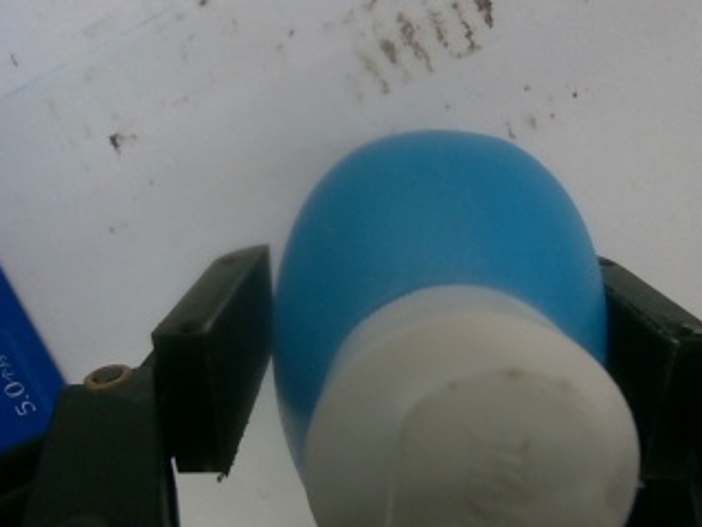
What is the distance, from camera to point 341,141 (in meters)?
0.222

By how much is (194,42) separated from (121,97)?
0.043 meters

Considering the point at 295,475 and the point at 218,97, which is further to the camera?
the point at 295,475

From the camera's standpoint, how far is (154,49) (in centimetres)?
22.0

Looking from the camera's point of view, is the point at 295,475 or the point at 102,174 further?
the point at 295,475

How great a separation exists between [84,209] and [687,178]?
0.288 metres

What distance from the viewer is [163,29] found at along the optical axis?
218 millimetres

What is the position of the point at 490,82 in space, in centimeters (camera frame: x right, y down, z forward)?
(6.3, -8.2, 21.3)

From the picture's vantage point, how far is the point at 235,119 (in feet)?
0.733

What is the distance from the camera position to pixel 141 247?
238 mm

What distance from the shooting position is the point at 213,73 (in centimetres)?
22.0

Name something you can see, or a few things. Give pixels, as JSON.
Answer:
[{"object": "white cap", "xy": [470, 429]}]

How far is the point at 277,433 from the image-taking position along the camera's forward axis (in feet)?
0.830

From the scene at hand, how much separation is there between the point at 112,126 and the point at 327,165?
0.104 metres

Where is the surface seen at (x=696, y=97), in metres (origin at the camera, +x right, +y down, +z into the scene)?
(0.156, -0.075, 0.208)

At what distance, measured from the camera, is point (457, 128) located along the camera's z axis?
0.218 m

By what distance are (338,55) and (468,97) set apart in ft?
0.202

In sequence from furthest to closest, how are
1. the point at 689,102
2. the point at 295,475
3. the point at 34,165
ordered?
the point at 295,475 > the point at 34,165 > the point at 689,102
